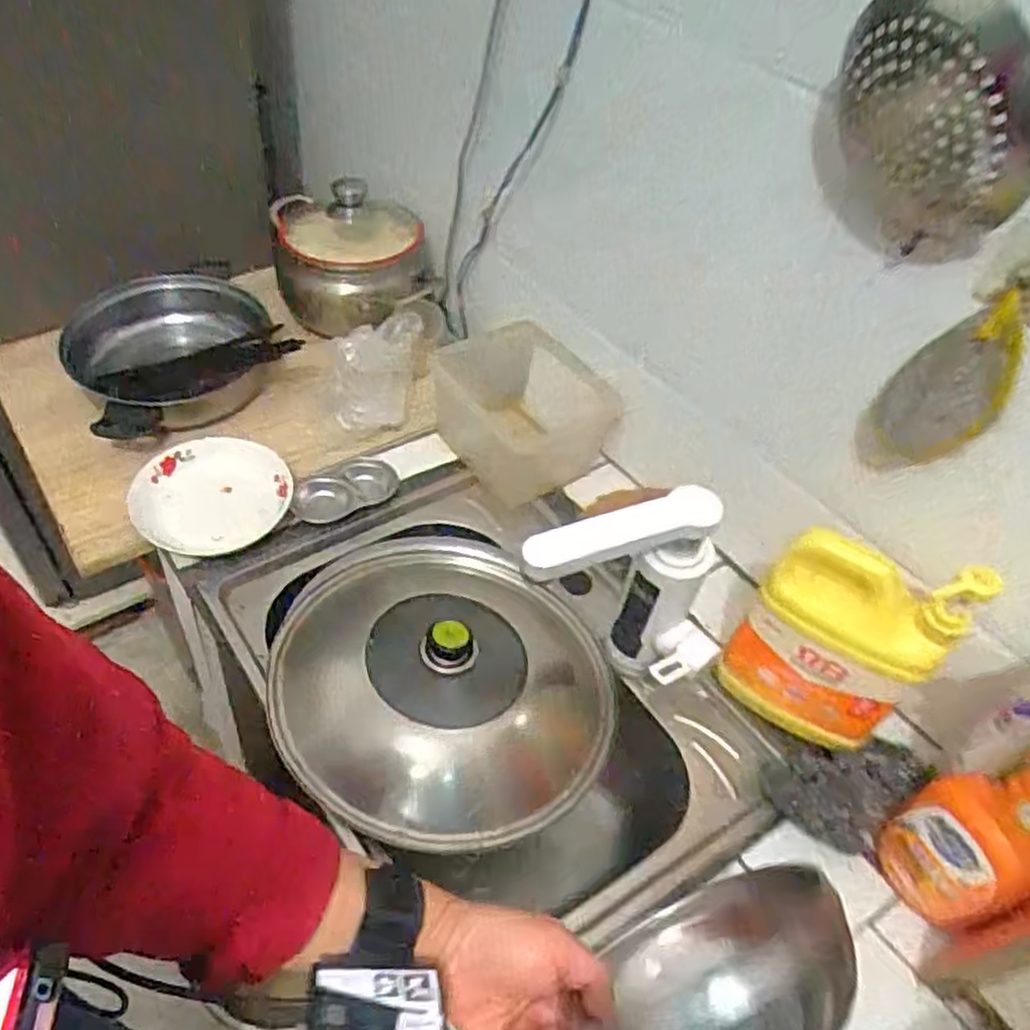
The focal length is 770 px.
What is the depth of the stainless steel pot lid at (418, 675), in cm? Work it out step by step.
Endpoints: (264, 701), (616, 701)
True size ≈ 35.9 cm
Apparent size = 616 - 264 = 352 px
Distance = focal length · true size / apparent size = 770 · 35.9 / 352 = 78.5 cm
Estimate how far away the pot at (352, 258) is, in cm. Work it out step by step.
Endpoints: (276, 279), (424, 228)
True size ≈ 21.4 cm
Apparent size = √((424 - 276)² + (279 - 228)²) = 157 px
Distance = focal length · true size / apparent size = 770 · 21.4 / 157 = 105.0 cm
